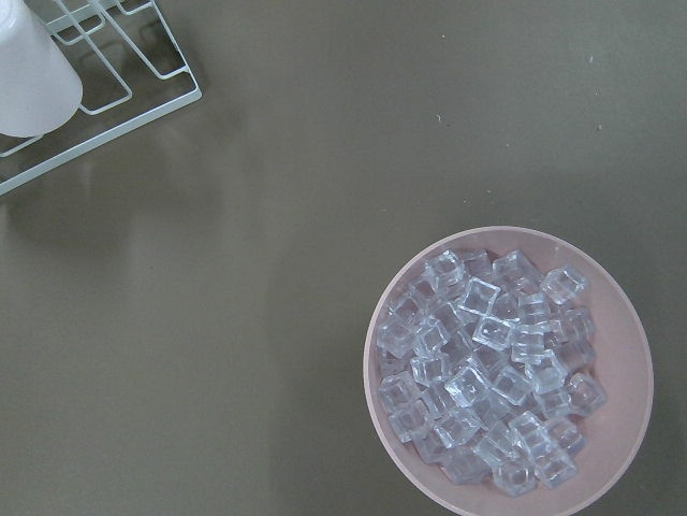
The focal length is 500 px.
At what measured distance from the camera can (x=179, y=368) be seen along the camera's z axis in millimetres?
427

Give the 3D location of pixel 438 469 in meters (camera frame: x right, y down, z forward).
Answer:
(0.068, 0.150, 0.361)

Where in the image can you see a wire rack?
(98,75)

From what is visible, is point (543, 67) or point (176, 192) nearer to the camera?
point (176, 192)

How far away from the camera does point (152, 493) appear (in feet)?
1.340

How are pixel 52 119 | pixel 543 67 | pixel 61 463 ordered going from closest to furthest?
pixel 52 119 < pixel 61 463 < pixel 543 67

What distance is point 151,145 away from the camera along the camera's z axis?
1.516 feet

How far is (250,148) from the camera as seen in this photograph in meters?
0.463

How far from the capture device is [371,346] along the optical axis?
13.48 inches

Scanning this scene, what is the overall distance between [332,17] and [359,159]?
149 millimetres

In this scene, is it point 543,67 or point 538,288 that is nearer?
point 538,288

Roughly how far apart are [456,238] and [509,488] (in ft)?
0.608

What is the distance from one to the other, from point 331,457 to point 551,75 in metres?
0.408

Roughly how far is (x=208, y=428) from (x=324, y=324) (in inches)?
5.11

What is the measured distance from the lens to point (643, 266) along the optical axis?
17.78 inches

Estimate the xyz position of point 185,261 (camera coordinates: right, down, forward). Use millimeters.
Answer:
(-141, 1, 443)

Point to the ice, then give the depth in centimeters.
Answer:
(488, 367), 37.4 centimeters

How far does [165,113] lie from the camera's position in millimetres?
466

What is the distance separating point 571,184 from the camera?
1.523ft
